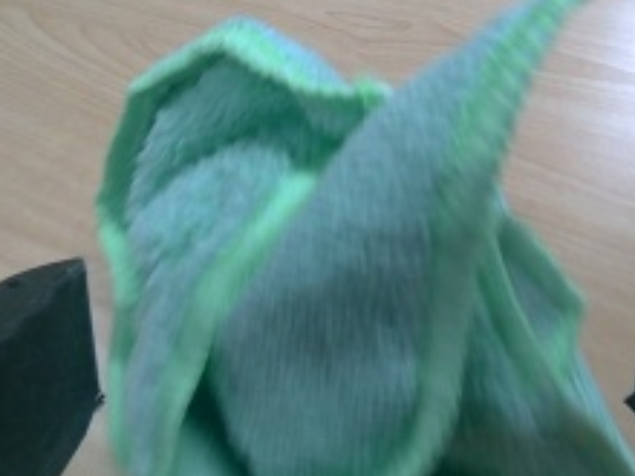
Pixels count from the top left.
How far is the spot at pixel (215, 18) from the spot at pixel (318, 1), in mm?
45mm
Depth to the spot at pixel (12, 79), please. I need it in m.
0.245m
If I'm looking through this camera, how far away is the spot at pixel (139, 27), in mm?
264mm
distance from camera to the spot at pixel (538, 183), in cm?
19.9cm
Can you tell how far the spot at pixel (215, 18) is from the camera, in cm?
26.6cm
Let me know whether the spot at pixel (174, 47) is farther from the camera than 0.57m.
No
